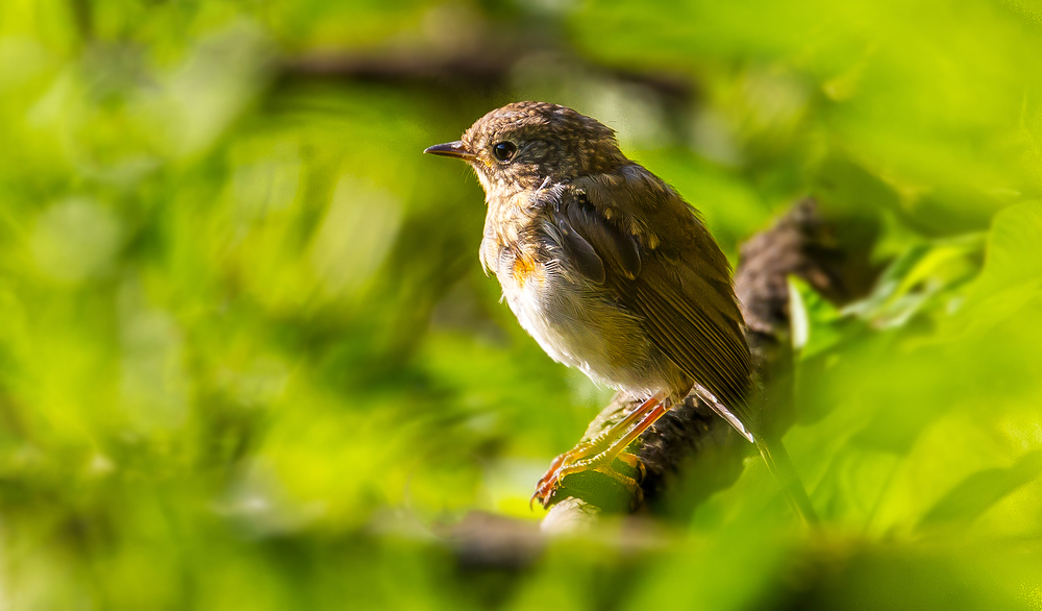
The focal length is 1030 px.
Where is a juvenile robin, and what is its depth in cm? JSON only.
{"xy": [609, 274], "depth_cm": 24.5}
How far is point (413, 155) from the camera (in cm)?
29.0
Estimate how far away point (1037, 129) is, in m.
0.14
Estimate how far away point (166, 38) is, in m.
0.29
